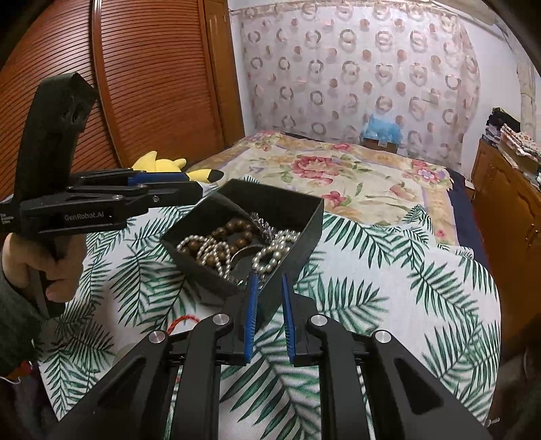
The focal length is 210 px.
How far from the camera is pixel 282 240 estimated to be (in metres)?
0.237

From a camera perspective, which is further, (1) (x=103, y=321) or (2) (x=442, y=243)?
(2) (x=442, y=243)

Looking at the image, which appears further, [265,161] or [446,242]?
[265,161]

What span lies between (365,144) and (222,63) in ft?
5.187

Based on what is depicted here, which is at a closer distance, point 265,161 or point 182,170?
point 182,170

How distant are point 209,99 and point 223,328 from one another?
1.388 m

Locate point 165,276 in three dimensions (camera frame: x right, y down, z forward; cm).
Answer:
(-12.7, 5.9, 22.9)

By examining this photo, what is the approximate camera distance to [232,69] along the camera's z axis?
1.709 meters

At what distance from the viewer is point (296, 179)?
0.940m

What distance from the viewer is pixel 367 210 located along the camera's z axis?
720 millimetres

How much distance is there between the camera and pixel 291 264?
179 mm

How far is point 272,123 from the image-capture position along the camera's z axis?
6.774ft

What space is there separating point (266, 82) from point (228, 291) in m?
2.230

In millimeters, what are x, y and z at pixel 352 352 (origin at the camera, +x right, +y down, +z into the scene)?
(29, 44, 60)

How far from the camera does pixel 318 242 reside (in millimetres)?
244

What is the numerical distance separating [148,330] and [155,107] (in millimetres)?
1076

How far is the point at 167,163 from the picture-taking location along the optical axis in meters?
0.703

